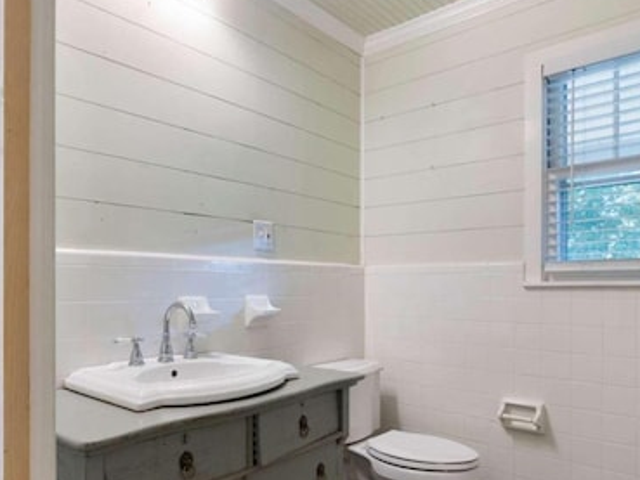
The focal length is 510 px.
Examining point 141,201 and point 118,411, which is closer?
point 118,411

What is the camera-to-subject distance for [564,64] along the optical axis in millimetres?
2246

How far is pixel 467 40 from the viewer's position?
8.30 ft

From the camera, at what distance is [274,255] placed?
225 cm

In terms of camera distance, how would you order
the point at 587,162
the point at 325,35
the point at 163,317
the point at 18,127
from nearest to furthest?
the point at 18,127
the point at 163,317
the point at 587,162
the point at 325,35

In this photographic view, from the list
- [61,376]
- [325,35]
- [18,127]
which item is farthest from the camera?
[325,35]

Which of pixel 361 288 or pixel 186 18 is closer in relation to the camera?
pixel 186 18

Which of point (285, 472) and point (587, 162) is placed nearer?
point (285, 472)

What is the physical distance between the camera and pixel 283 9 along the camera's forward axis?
242cm

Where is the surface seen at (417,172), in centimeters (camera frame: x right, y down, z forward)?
(48, -32, 262)

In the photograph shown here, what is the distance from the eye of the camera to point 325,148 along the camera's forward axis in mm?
2593

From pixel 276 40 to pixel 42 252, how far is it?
78.7 inches

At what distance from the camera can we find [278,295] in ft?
7.26

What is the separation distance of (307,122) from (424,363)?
4.25 ft

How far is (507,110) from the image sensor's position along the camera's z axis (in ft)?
7.80

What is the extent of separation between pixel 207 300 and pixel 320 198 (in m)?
0.86

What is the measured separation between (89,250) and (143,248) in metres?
0.20

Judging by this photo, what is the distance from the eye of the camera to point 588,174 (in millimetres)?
2191

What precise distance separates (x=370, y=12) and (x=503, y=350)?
1719mm

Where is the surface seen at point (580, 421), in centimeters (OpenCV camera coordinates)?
(106, 75, 209)

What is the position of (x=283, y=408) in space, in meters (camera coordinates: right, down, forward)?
(-0.11, 0.51, 1.50)

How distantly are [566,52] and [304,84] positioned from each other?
3.66 ft

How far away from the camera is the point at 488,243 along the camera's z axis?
2.38 meters
